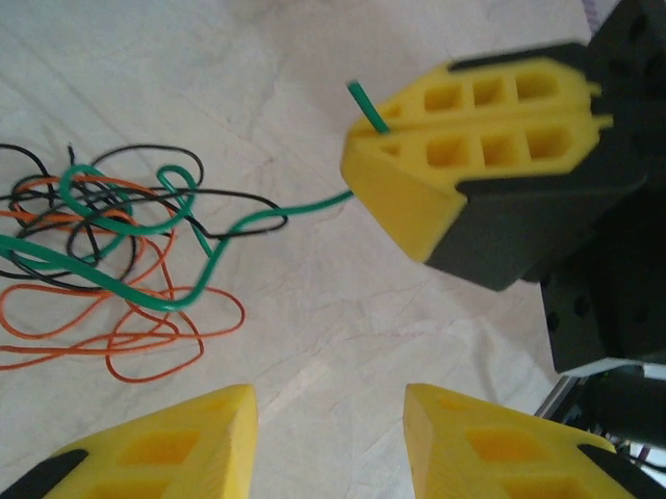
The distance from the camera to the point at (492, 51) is 14.4 in.
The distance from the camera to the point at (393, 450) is 10.4 in.
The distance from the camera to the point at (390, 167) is 4.2 in.
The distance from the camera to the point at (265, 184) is 9.1 in.
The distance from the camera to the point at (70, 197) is 6.6 in.
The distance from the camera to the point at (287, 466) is 8.8 in.
